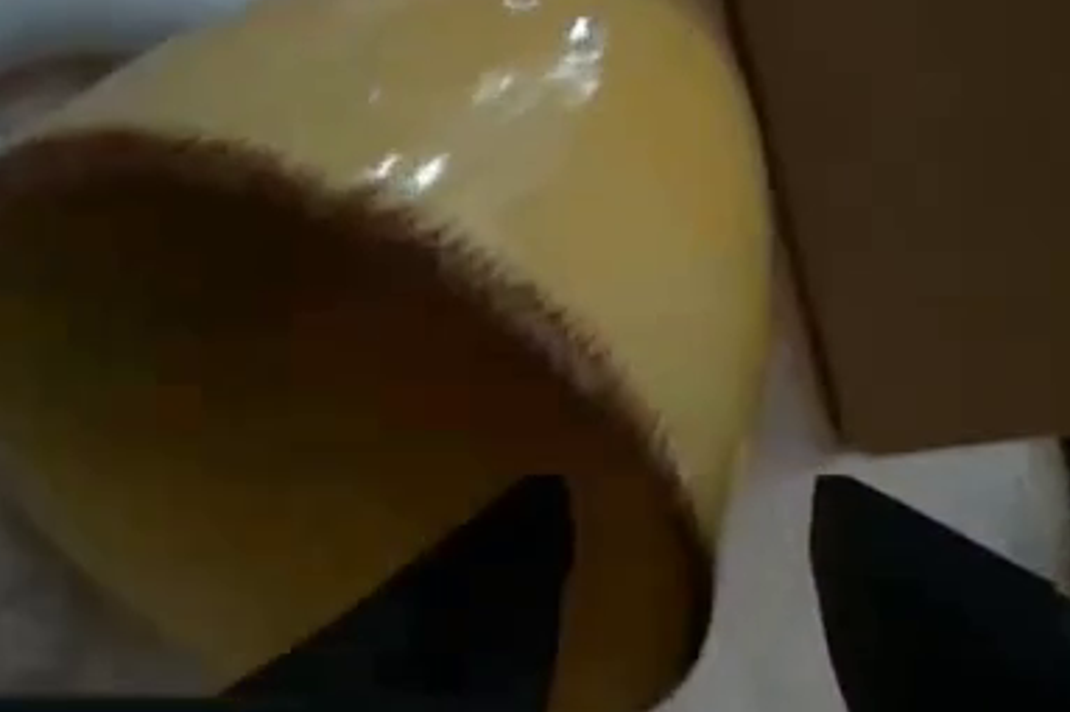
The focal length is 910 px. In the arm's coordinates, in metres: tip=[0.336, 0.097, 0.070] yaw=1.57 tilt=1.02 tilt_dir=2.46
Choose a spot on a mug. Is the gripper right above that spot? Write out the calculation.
Mug: at (456, 146)
Where the gripper would land: (403, 560)
Offset right in the picture ≈ -0.045 m (measured in the arm's xy plane; from this camera angle, the point appears right of the landing spot)
Offset up in the picture ≈ 0.025 m
Picture right, in the arm's axes = (cos(yaw), sin(yaw)) = (cos(1.57), sin(1.57)) = (0.001, 1.000)
Picture up, in the arm's axes = (-sin(yaw), cos(yaw)) = (-1.000, 0.001)
Move = offset right · picture right + offset up · picture up = -0.045 · (0.001, 1.000) + 0.025 · (-1.000, 0.001) = (-0.025, -0.045) m
New position = tip + move = (0.336, 0.097) + (-0.025, -0.045) = (0.311, 0.052) m
Length of the move = √((-0.025)² + (-0.045)²) = 0.051 m
Lined up (within 0.02 m)? 0.051 ≥ 0.02, so no
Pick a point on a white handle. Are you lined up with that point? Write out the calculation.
White handle: at (18, 15)
Where the gripper would land: (403, 560)
Offset right in the picture ≈ -0.071 m
Offset up in the picture ≈ 0.066 m
Picture right, in the arm's axes = (cos(yaw), sin(yaw)) = (cos(1.57), sin(1.57)) = (0.001, 1.000)
Picture up, in the arm's axes = (-sin(yaw), cos(yaw)) = (-1.000, 0.001)
Move = offset right · picture right + offset up · picture up = -0.071 · (0.001, 1.000) + 0.066 · (-1.000, 0.001) = (-0.066, -0.071) m
New position = tip + move = (0.336, 0.097) + (-0.066, -0.071) = (0.270, 0.026) m
Length of the move = √((-0.066)² + (-0.071)²) = 0.097 m
Lined up (within 0.02 m)? 0.097 ≥ 0.02, so no
